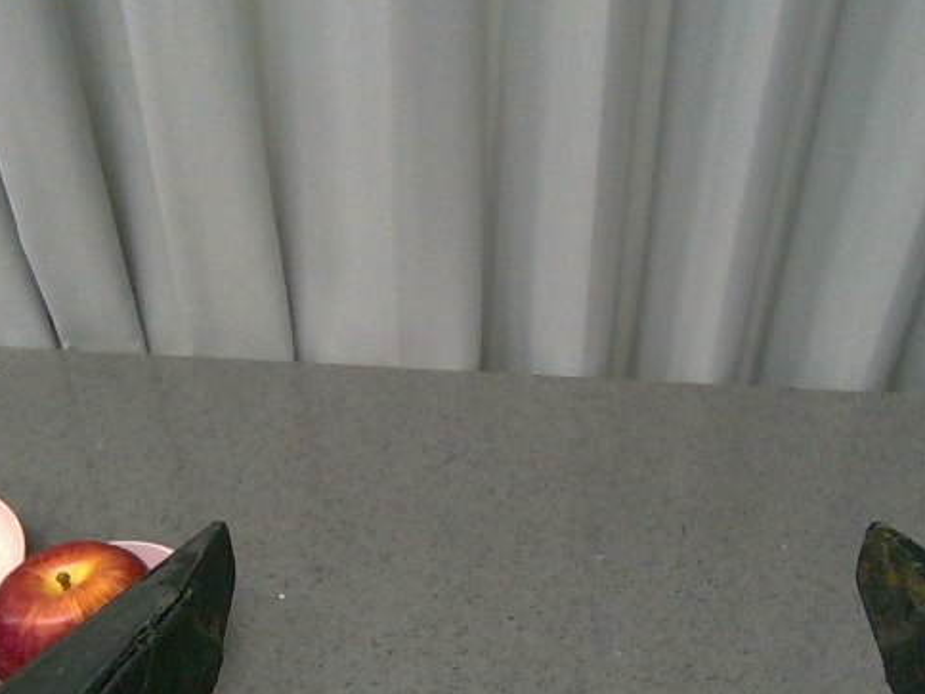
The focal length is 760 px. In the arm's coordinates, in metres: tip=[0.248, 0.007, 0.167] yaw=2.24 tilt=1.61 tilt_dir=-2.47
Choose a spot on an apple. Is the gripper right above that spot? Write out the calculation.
Apple: at (67, 582)
Going straight down, the gripper lands: below the picture
Error right in the picture ≈ -0.207 m
Error up in the picture ≈ 0.197 m
Picture right, in the arm's axes = (cos(yaw), sin(yaw)) = (cos(2.24), sin(2.24)) = (-0.620, 0.784)
Picture up, in the arm's axes = (-sin(yaw), cos(yaw)) = (-0.784, -0.620)
Move = error right · picture right + error up · picture up = -0.207 · (-0.620, 0.784) + 0.197 · (-0.784, -0.620) = (-0.026, -0.284) m
New position = tip + move = (0.248, 0.007) + (-0.026, -0.284) = (0.222, -0.277) m
Length of the move = √((-0.026)² + (-0.284)²) = 0.285 m
Lined up (within 0.02 m)? 0.285 ≥ 0.02, so no
